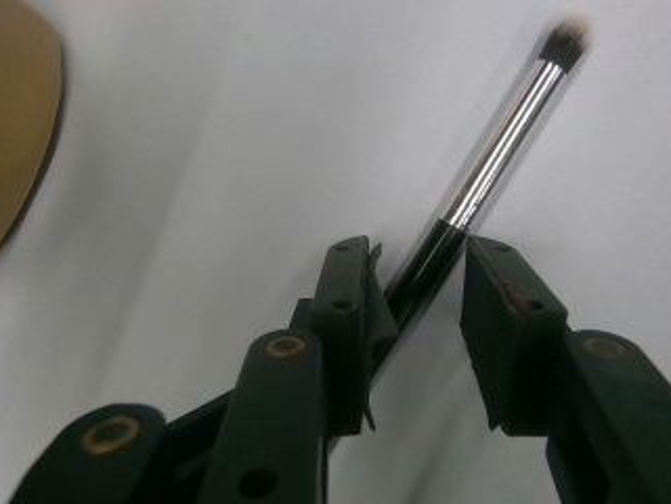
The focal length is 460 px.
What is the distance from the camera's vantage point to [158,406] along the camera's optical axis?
0.12 meters

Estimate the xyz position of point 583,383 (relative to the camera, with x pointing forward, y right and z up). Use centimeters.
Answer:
(5.8, 3.3, -1.7)

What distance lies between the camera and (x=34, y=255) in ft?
0.39

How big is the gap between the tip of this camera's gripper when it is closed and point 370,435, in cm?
3.9

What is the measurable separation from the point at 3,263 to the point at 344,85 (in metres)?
0.10

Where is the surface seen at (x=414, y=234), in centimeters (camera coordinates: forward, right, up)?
(10.6, 1.9, 0.4)

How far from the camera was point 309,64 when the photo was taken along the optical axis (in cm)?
10.6

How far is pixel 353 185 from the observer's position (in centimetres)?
10.7

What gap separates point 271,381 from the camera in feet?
0.20

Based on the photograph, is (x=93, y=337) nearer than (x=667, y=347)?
No

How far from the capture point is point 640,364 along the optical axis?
60 mm

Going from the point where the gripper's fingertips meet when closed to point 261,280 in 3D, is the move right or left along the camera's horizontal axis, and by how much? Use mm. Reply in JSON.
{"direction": "left", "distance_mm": 37}

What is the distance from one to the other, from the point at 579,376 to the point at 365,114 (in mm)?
72

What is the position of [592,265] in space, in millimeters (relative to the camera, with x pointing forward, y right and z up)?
(101, 60, -3)

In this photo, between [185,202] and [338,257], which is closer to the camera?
[338,257]

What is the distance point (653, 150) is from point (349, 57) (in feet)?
0.24

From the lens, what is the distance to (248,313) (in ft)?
0.37

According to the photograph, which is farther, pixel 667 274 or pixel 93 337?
pixel 93 337

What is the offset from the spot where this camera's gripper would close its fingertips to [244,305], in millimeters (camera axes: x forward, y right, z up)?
(1, -41, -5)

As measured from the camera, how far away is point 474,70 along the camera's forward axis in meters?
0.10

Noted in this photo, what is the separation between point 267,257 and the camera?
0.366 feet

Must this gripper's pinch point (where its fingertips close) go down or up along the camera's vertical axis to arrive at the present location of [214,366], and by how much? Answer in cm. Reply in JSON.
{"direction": "down", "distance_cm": 2.1}

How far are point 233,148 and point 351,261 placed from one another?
1.78 inches

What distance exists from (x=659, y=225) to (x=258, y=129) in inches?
3.75
